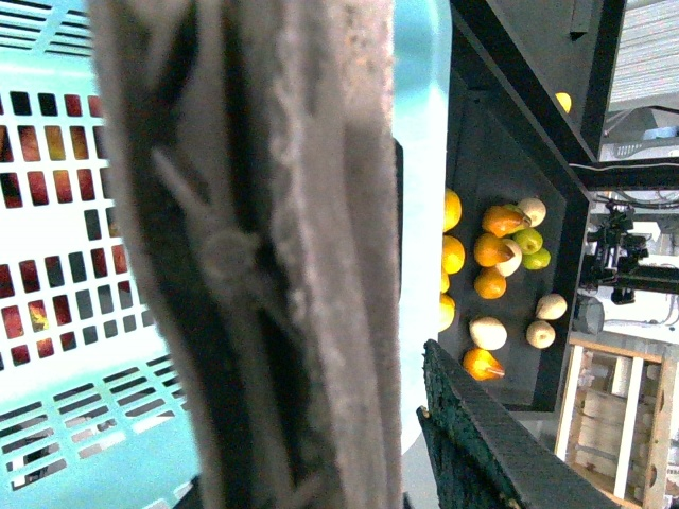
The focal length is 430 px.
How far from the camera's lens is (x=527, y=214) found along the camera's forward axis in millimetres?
1076

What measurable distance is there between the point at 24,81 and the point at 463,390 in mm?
302

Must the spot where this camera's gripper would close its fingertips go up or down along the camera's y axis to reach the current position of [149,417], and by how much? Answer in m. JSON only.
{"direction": "down", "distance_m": 0.076}

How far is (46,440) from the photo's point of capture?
0.23 meters

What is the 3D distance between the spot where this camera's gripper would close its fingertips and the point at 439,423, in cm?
2.2

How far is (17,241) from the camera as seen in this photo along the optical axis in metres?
0.26

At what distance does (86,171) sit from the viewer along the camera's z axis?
28.2 cm

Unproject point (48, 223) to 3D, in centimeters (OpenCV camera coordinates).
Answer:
(-18.7, -2.4, 27.1)

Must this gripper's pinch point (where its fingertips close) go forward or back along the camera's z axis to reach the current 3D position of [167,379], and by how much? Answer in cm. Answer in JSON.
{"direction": "forward", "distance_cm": 19.5}

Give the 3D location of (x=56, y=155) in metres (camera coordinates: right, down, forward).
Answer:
(-0.181, -0.067, 0.269)

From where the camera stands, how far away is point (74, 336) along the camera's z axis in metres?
0.29

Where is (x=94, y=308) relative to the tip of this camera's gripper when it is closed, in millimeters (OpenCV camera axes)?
(-180, 13, 193)

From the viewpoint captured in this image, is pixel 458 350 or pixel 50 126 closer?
pixel 50 126

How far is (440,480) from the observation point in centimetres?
8.7

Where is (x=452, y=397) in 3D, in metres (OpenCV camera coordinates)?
(0.022, 0.026, 0.080)

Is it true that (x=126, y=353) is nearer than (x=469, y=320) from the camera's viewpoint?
Yes

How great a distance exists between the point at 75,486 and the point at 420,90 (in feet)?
0.93

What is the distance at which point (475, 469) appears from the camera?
7.3cm

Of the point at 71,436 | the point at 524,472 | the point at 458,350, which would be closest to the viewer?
the point at 524,472

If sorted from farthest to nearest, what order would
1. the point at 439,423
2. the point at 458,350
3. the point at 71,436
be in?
the point at 458,350
the point at 71,436
the point at 439,423

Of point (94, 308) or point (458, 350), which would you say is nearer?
point (94, 308)

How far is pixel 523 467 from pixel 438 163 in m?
0.23

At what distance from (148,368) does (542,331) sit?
3.740 feet

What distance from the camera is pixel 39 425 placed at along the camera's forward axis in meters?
0.24

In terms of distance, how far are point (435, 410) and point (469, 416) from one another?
0.02 metres

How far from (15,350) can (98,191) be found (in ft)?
0.38

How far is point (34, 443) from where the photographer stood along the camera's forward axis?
9.18 inches
